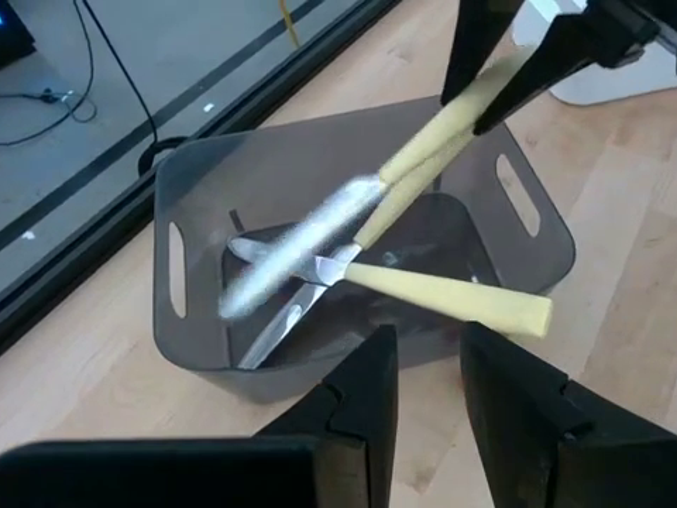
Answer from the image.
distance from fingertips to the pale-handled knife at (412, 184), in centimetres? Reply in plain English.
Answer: Measured from the fingertips, the pale-handled knife at (412, 184) is 15.9 cm away.
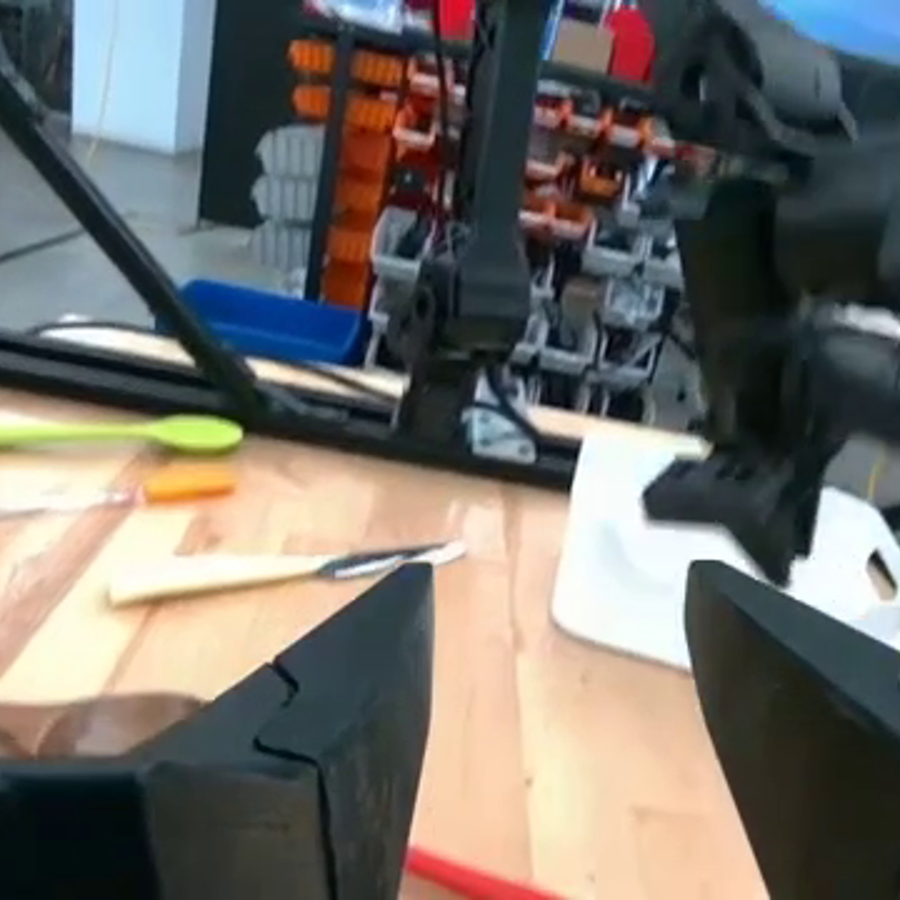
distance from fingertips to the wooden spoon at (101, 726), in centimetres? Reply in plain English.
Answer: Measured from the fingertips, the wooden spoon at (101, 726) is 27.9 cm away.
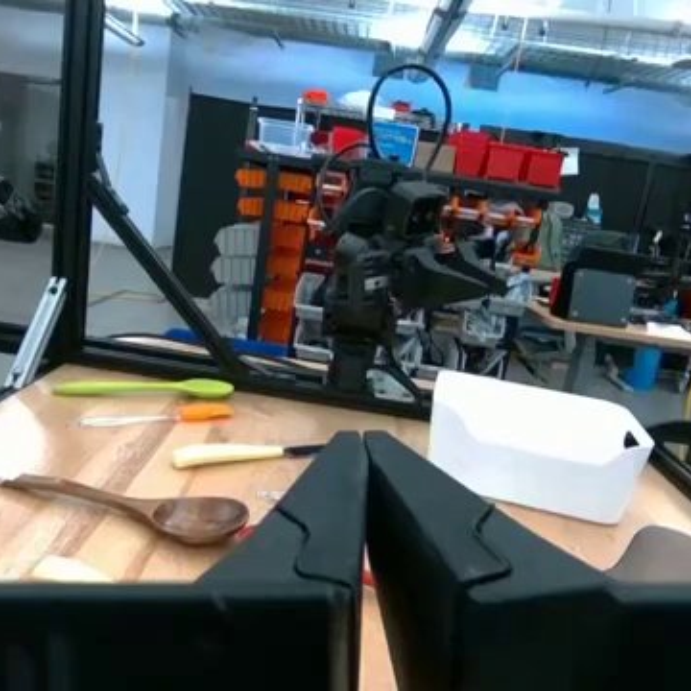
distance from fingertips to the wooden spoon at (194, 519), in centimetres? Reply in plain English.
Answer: Measured from the fingertips, the wooden spoon at (194, 519) is 36.5 cm away.
